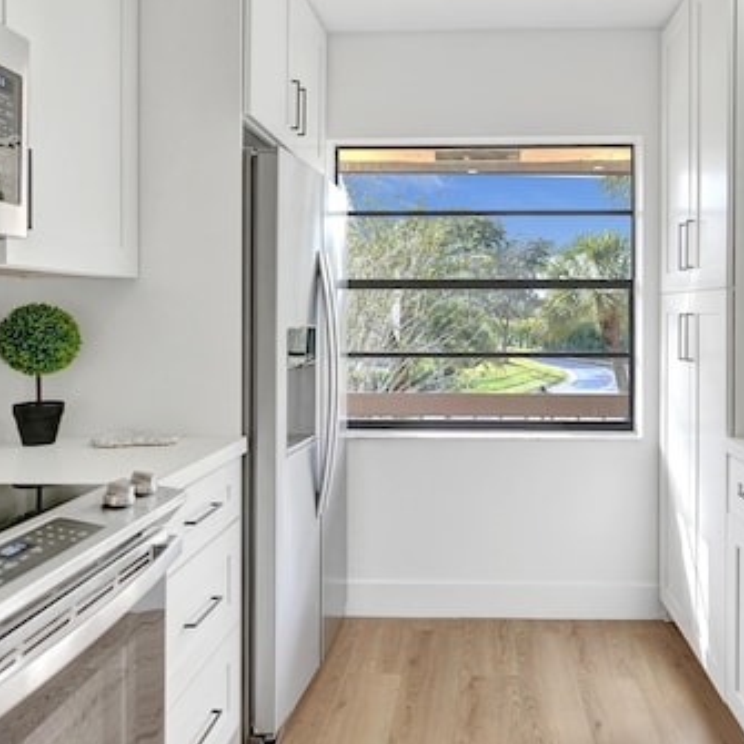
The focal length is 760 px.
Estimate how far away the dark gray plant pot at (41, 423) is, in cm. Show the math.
Edges: (11, 411), (64, 411)
True size ≈ 14.2 cm
Apparent size = 64 - 11 = 53 px
Distance = focal length × true size / apparent size = 760 × 14.2 / 53 = 203.6 cm
